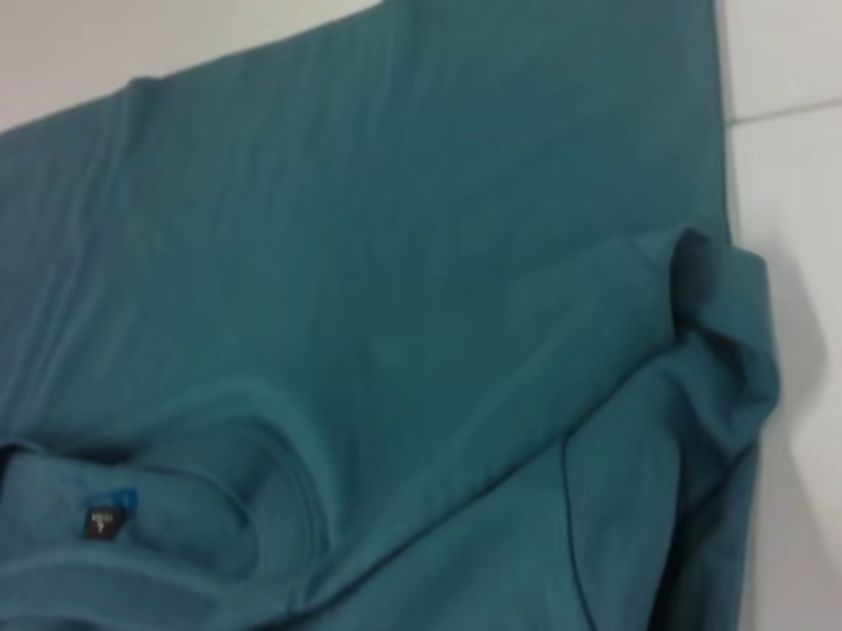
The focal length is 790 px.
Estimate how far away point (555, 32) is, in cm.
39.3
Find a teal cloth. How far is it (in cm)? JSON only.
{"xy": [382, 303], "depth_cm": 34.7}
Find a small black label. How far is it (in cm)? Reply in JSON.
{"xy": [103, 522], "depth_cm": 34.5}
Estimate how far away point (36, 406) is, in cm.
40.3
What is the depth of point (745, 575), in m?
0.238
